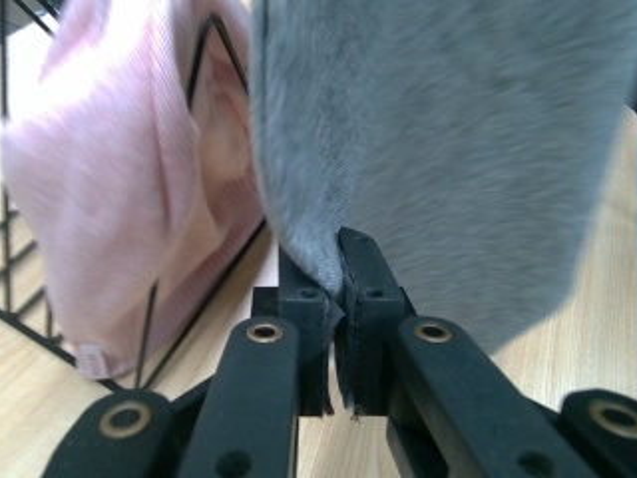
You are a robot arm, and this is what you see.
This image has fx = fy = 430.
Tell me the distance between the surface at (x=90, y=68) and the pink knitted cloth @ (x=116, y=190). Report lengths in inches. 1.5 inches
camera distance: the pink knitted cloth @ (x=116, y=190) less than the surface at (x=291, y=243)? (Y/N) N
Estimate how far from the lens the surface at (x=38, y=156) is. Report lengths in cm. 14.1 centimetres
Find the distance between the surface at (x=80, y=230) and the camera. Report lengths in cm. 14.7 centimetres
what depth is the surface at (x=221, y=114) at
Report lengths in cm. 18.6 centimetres
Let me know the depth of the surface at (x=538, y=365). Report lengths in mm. 284 millimetres
